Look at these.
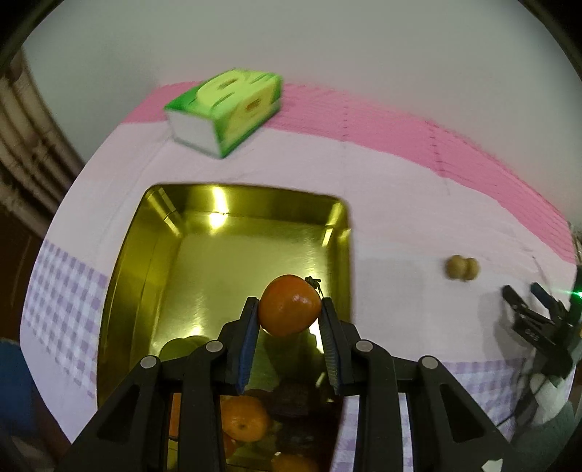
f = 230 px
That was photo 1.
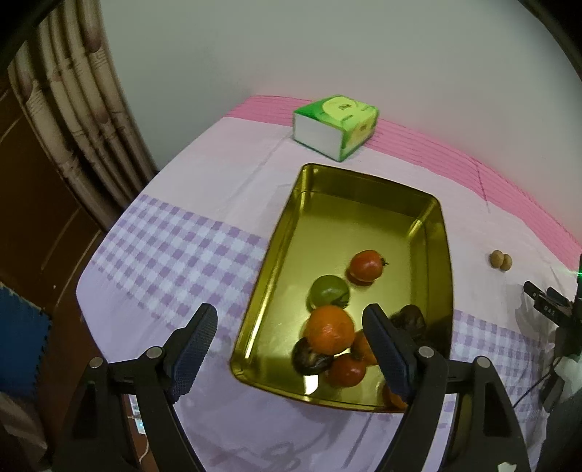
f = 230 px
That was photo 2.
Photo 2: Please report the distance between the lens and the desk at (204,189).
About 30.0 centimetres.
